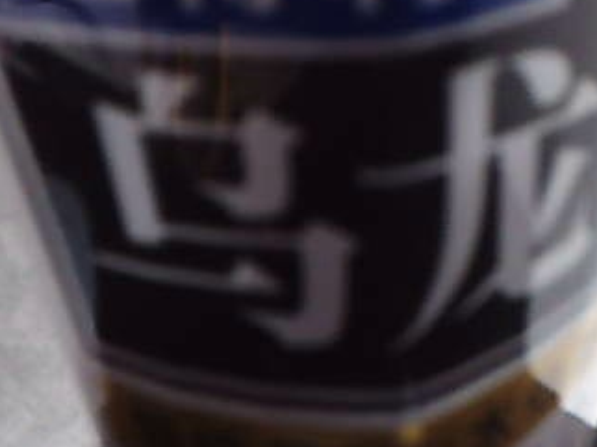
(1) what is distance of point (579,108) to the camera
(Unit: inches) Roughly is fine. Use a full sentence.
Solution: Point (579,108) sits 7 in from the camera.
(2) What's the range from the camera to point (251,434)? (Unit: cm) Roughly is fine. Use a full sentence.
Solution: Point (251,434) is at a depth of 6 cm.
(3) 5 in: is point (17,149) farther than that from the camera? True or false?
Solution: True.
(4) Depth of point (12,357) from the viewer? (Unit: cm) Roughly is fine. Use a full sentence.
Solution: Measured from the camera, point (12,357) is 29 cm away.
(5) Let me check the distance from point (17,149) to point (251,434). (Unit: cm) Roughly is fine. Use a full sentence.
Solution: From point (17,149) to point (251,434) it is 22 cm.
